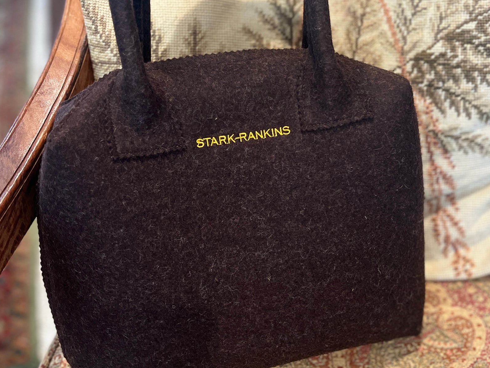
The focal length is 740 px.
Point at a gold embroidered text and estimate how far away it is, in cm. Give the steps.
Pixel: (242, 137)
Edge pixels: (196, 143), (290, 130)
Apparent size = sqrt((290 - 196)^2 + (143 - 130)^2) = 95 px
Physical size ≈ 7.5 cm
Distance = focal length * physical size / apparent size = 740 * 7.5 / 95 = 58.4 cm
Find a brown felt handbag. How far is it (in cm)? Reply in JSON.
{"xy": [224, 172], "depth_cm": 59.1}
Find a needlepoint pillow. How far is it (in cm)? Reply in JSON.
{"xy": [385, 28], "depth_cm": 72.9}
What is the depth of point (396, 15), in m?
0.726
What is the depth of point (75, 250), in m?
0.582
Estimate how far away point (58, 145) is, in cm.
56.0
